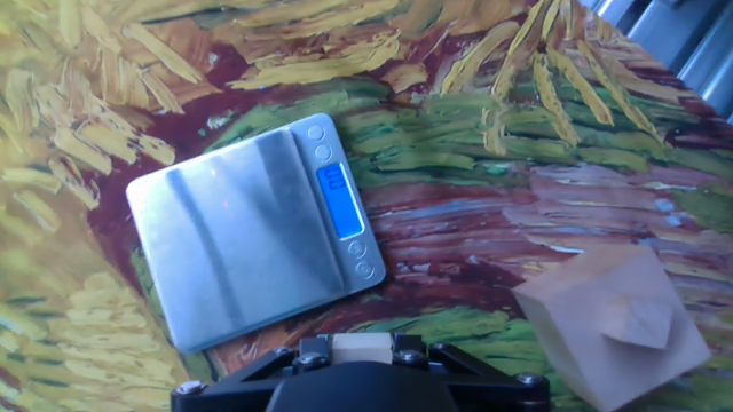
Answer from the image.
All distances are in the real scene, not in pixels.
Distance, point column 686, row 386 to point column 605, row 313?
Straight line: 10.7 centimeters.
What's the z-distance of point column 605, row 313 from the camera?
The camera is 23.7 centimeters from point column 605, row 313.
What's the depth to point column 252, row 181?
The depth is 29.7 centimeters.
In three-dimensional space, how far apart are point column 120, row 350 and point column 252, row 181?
roughly 12.6 centimeters
